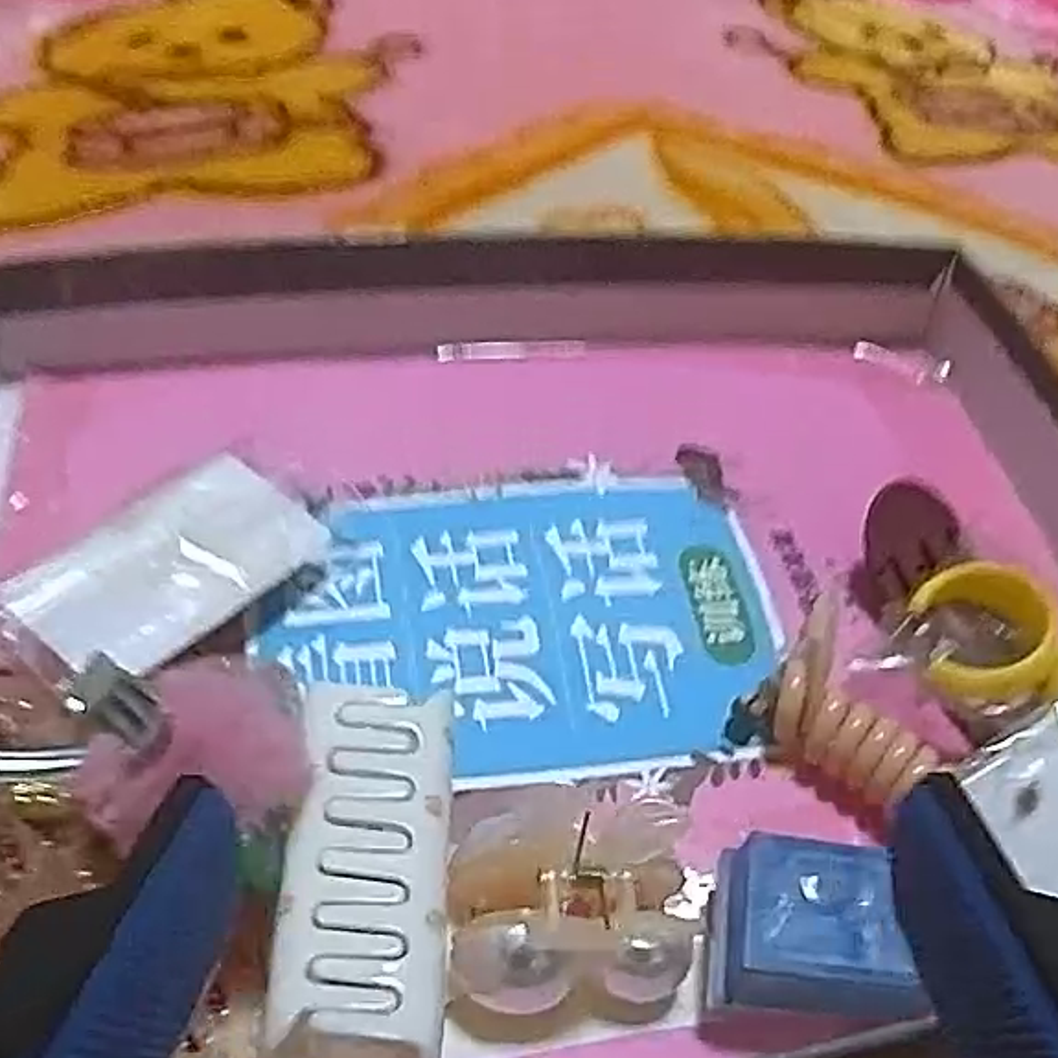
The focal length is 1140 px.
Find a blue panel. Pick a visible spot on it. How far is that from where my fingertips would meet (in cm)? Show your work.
Where the fingertips would meet: pixel (553, 813), depth ≈ 13.1 cm
Blue panel: pixel (562, 635), depth ≈ 25.6 cm
Forward = object depth - fingertip depth = 25.6 - 13.1 = 12.5 cm
Right of the fingertips ≈ 0.2 cm
Down from the fingertips ≈ -0.8 cm
Straight-line distance = √(forward² + right² + down²) = √(12.5² + 0.2² + (-0.8)²) = 12.5 cm
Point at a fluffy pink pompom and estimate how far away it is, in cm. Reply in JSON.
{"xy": [240, 727], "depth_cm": 17.3}
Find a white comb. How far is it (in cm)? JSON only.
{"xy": [368, 911], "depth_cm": 16.9}
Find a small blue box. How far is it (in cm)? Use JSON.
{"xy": [819, 930], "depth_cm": 18.7}
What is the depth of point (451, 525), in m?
0.277
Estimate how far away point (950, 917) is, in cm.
9.5
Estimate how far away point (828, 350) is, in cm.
35.1
